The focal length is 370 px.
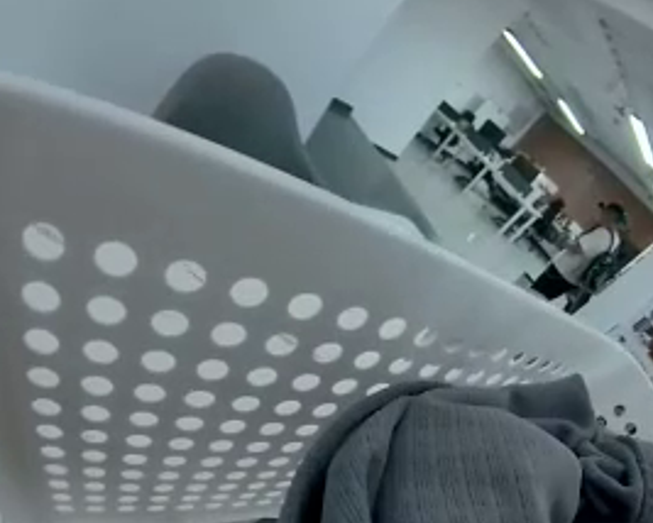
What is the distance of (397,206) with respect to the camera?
3530 millimetres

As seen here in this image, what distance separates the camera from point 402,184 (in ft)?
13.364

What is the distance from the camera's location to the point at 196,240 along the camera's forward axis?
8.2 cm

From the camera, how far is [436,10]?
12.071 ft

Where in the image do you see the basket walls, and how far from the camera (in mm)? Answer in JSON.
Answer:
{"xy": [135, 370], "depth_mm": 102}

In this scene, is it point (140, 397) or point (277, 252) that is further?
point (140, 397)

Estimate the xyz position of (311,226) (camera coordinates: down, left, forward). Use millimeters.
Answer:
(-8, 3, 86)

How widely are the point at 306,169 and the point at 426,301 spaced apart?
0.869 m

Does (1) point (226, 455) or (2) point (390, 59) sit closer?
(1) point (226, 455)

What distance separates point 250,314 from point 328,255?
0.086ft

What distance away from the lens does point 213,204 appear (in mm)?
78

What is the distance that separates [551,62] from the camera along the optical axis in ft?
14.137

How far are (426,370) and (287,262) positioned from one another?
7.8 centimetres

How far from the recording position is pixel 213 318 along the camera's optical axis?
0.318ft

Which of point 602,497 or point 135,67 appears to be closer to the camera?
point 602,497

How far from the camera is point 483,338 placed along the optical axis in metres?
0.132

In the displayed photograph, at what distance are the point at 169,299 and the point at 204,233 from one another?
0.068ft

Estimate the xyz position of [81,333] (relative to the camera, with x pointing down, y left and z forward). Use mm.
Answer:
(16, 63, 90)
